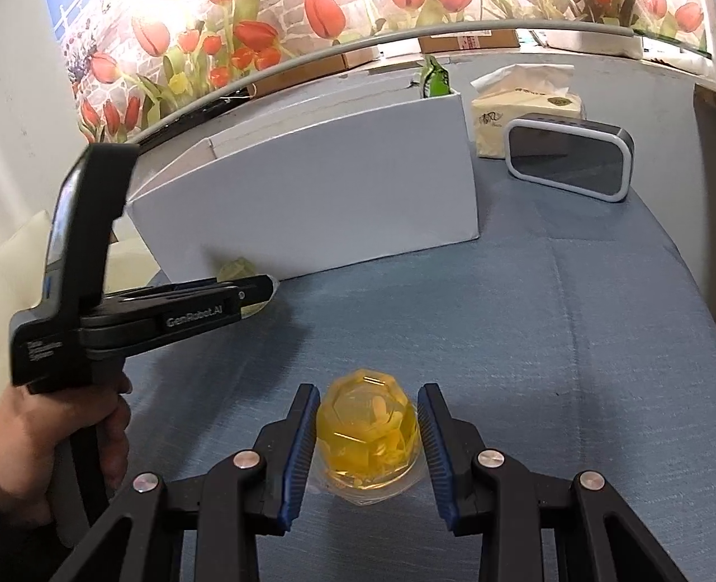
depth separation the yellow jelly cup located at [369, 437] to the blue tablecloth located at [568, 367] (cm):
6.2
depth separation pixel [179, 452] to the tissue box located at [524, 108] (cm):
13.0
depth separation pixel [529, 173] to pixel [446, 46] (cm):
26.0
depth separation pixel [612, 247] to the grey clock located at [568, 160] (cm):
5.6
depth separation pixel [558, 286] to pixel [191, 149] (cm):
15.9
